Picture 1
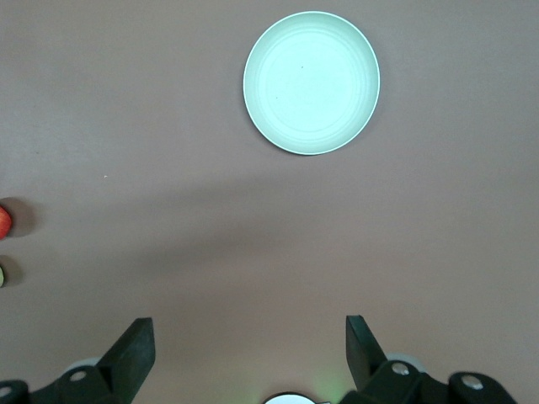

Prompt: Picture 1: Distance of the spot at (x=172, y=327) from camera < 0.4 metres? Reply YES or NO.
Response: NO

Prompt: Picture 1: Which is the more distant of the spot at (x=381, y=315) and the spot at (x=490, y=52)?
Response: the spot at (x=381, y=315)

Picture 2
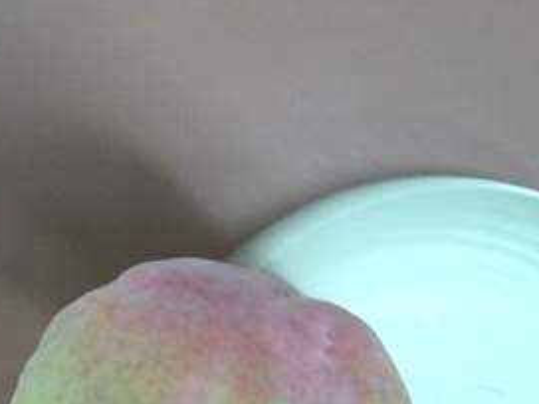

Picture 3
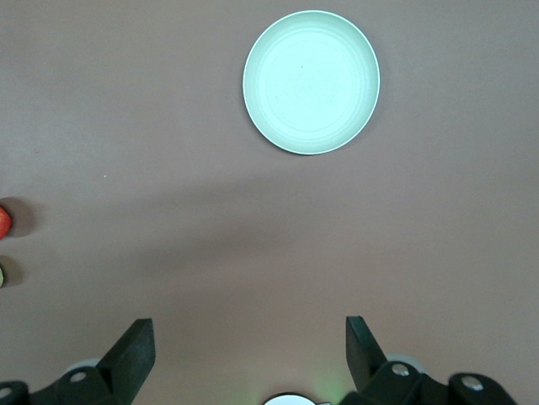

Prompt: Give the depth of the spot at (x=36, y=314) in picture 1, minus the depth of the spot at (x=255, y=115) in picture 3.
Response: 0.098 metres

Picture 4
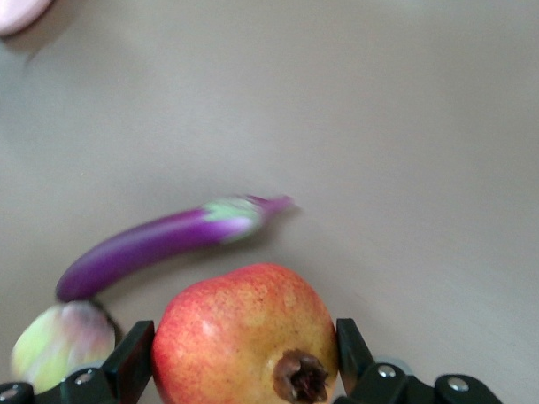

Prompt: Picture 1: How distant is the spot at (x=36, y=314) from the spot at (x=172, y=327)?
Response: about 0.276 metres

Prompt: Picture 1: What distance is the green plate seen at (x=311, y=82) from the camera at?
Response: about 0.551 metres

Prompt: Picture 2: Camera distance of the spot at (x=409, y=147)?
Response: about 0.302 metres

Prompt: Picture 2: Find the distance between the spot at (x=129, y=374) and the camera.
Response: about 0.129 metres

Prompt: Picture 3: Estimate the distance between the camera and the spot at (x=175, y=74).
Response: about 0.549 metres

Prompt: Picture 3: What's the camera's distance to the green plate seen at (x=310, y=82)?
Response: about 0.550 metres

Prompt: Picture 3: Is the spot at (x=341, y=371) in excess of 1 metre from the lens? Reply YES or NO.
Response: NO

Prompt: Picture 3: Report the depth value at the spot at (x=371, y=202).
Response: about 0.598 metres

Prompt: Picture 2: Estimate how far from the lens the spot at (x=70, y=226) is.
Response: about 0.297 metres

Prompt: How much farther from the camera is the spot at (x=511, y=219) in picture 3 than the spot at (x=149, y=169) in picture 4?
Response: 0.236 metres

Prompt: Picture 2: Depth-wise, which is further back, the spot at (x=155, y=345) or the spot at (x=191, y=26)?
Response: the spot at (x=191, y=26)

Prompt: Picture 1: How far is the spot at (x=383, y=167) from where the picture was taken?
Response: about 0.584 metres

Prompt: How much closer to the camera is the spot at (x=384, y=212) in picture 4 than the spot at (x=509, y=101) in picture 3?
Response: 0.274 metres

